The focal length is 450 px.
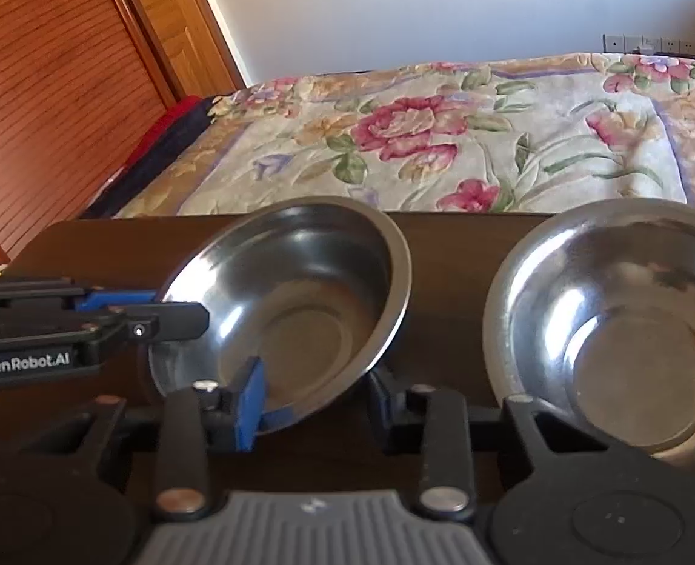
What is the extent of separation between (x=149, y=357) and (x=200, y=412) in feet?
0.337

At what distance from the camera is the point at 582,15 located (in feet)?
4.413

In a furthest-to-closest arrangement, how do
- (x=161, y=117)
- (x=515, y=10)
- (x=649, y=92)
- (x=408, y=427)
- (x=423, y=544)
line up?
(x=515, y=10) > (x=161, y=117) > (x=649, y=92) > (x=408, y=427) > (x=423, y=544)

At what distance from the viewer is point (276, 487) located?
0.169 m

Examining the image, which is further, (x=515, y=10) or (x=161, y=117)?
(x=515, y=10)

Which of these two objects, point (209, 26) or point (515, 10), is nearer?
point (515, 10)

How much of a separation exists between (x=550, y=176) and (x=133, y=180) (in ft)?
3.044

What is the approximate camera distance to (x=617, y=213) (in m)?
0.159

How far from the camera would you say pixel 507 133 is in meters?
0.796

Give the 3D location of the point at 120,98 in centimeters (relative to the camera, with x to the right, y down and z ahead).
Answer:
(-60.9, -49.6, 102.4)

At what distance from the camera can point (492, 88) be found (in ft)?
3.063

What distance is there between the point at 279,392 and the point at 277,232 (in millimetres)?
72

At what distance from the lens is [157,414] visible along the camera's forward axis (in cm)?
8.6

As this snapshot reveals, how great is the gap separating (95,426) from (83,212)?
110.5cm

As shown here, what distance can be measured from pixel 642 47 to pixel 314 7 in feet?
4.706

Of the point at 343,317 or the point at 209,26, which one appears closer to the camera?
the point at 343,317

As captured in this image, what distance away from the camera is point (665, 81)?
737 millimetres

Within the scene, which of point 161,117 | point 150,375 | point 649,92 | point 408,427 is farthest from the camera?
point 161,117

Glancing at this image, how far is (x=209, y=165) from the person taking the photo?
39.12 inches

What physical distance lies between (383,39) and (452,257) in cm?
184.7

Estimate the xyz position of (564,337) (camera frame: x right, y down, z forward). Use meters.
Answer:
(0.086, 0.022, 0.161)

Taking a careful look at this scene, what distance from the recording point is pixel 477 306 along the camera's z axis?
203 mm

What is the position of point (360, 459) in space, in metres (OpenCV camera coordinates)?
(0.006, 0.070, 0.168)
